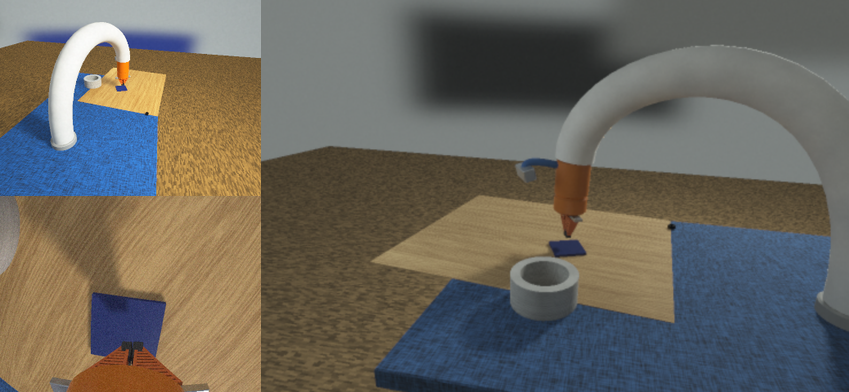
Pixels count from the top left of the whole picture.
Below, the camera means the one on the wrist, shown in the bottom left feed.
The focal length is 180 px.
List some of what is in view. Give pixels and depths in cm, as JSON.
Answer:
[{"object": "tile", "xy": [124, 323], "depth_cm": 16.0}]

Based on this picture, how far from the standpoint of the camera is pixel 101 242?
0.15 m

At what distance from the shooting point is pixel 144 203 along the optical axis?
0.13 metres

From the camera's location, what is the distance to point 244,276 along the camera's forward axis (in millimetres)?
143

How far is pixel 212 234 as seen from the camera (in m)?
0.14

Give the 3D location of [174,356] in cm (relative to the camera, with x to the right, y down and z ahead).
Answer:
(4.4, 6.4, 17.4)

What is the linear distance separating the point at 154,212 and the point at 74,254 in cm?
7.6

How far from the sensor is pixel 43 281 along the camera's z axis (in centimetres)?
16.0

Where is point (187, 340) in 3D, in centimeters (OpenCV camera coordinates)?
(5.4, 4.5, 16.7)

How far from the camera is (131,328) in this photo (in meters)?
0.16

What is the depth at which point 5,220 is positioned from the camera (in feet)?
0.41

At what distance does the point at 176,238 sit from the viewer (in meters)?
0.14
